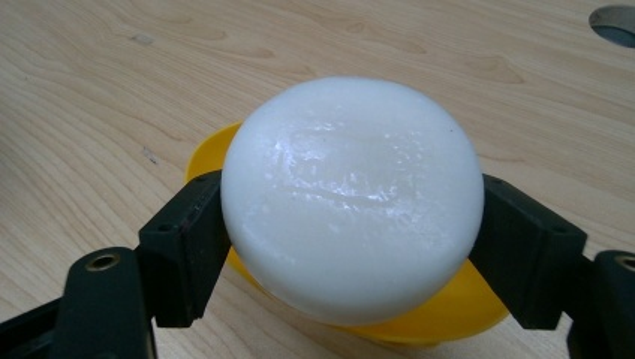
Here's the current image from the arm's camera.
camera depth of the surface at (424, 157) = 0.07 meters.
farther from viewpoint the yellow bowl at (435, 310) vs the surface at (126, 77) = The surface at (126, 77).
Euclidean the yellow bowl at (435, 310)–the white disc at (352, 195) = 0.07 meters.
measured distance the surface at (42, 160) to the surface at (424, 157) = 0.25 meters.
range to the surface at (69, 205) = 0.19 meters.
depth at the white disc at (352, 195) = 0.07 meters.
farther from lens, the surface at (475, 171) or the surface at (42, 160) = The surface at (42, 160).
